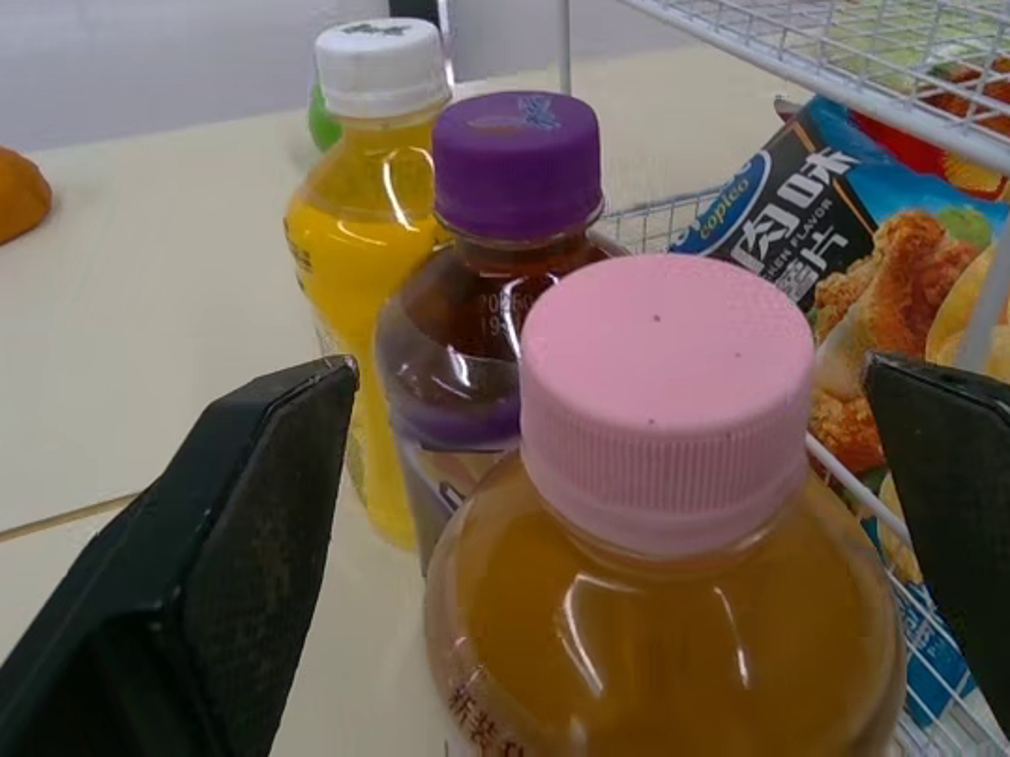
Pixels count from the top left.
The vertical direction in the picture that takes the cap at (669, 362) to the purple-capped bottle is up.
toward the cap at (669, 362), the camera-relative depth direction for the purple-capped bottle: closer
